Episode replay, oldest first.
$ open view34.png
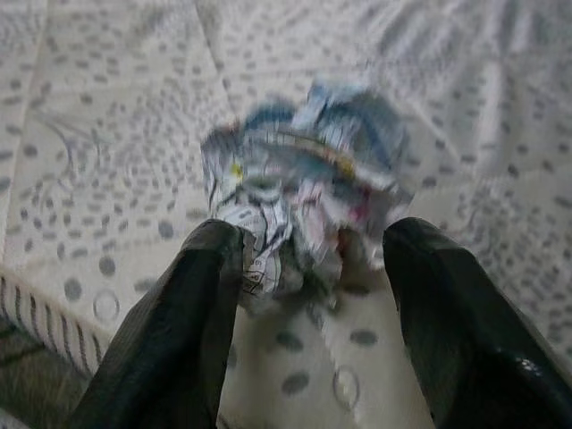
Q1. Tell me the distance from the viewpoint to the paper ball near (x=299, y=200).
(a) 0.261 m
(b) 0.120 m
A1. b

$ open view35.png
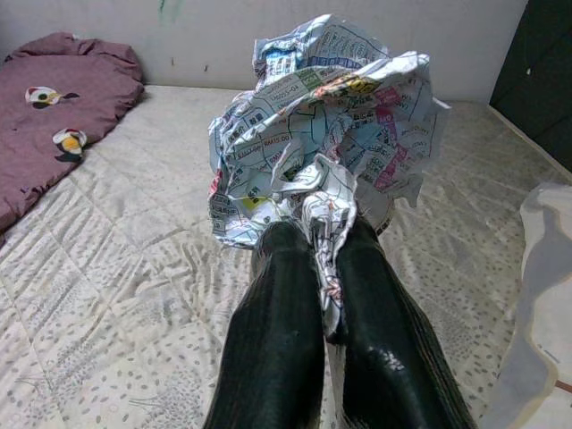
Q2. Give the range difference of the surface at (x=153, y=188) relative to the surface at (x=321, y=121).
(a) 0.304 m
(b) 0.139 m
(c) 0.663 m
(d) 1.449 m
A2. c

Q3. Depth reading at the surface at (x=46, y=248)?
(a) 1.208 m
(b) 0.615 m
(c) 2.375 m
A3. b

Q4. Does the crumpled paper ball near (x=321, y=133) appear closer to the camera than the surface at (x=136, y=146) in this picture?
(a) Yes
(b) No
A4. a

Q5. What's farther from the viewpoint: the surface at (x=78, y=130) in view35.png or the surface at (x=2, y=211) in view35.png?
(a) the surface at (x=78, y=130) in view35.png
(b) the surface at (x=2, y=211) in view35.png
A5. a

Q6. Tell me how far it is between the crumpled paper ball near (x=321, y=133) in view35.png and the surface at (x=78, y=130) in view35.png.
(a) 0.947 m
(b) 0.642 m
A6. a

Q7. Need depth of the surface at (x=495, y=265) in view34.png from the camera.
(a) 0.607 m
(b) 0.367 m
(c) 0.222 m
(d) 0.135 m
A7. d

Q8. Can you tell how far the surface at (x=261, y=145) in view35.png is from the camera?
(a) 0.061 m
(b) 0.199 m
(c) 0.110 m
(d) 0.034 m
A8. c

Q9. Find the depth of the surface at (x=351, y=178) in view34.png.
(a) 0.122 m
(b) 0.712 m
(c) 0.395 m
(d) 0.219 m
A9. a

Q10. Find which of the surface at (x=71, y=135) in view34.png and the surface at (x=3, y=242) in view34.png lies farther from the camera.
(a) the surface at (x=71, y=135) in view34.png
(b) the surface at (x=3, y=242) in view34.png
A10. a

